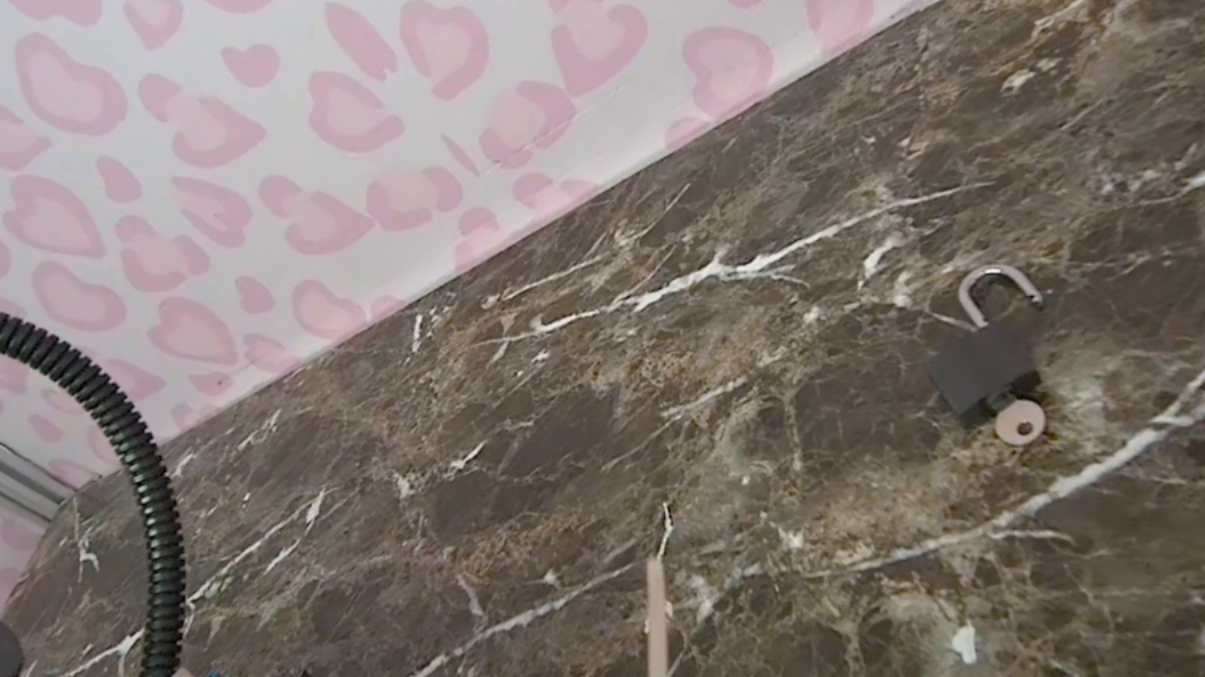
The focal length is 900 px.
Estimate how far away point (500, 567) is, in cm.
43.6
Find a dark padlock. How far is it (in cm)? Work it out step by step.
Location: (981, 367)
Endpoints: (929, 356), (1030, 354)
Apparent span = sqrt((1030 - 929)^2 + (356 - 354)^2) = 101 px
True span ≈ 3.5 cm
Distance from the camera = focal length * true span / apparent span = 900 * 3.5 / 101 = 31.2 cm
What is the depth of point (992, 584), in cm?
29.2
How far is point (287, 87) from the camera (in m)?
0.607
